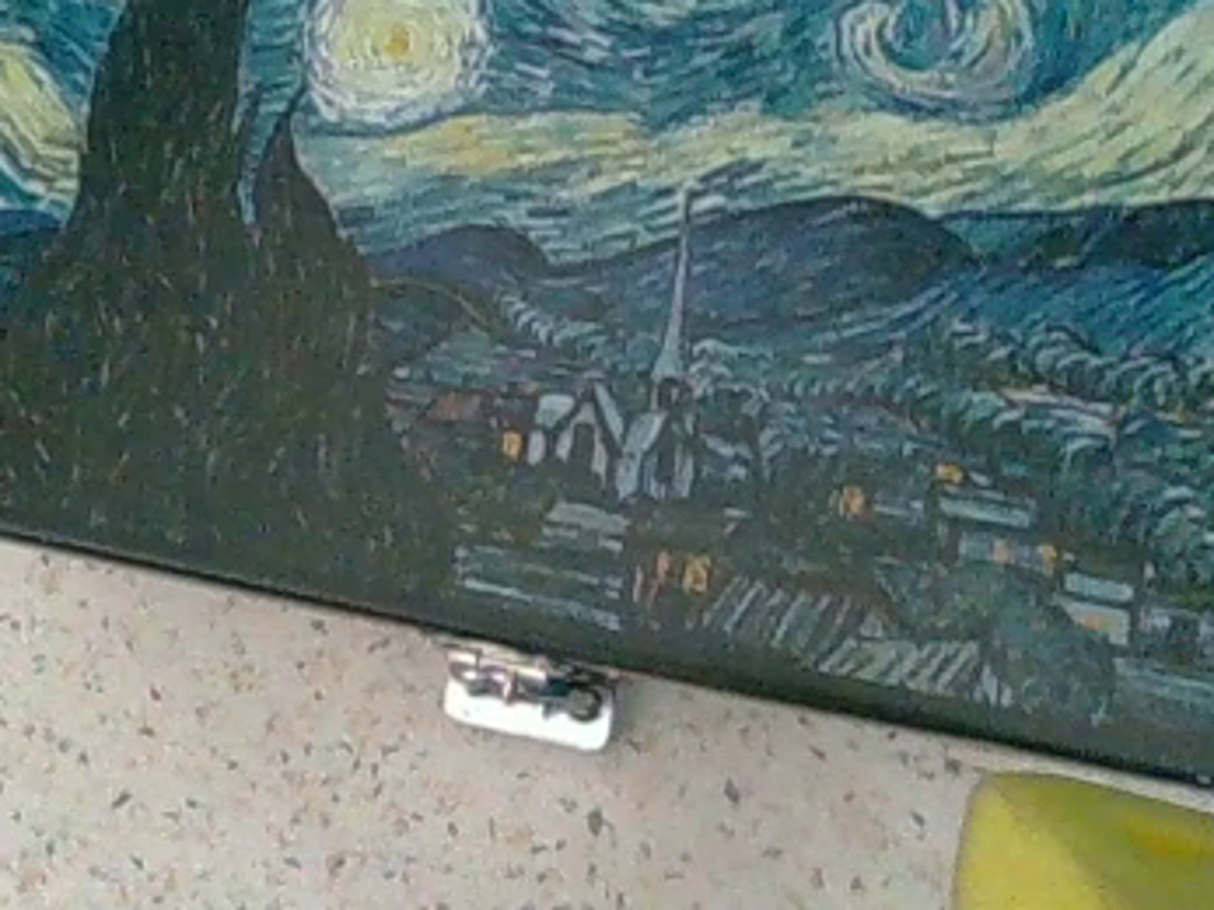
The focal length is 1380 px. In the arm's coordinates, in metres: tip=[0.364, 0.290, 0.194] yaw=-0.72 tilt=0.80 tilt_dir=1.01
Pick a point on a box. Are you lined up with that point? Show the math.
Box: at (722, 148)
Going straight down, the gripper lands at: (620, 815)
Gap right in the image ≈ 0.025 m
Gap up in the image ≈ 0.095 m
Image right, in the arm's axes = (cos(yaw), sin(yaw)) = (cos(-0.72), sin(-0.72)) = (0.752, -0.659)
Image up, in the arm's axes = (-sin(yaw), cos(yaw)) = (0.659, 0.752)
Move = gap right * image right + gap up * image up = 0.025 * (0.752, -0.659) + 0.095 * (0.659, 0.752) = (0.081, 0.055) m
Goal = tip + move = (0.364, 0.290) + (0.081, 0.055) = (0.445, 0.345) m
Length of the move = sqrt(0.081^2 + 0.055^2) = 0.098 m
Lined up (within 0.02 m)? 0.098 >= 0.02, so no
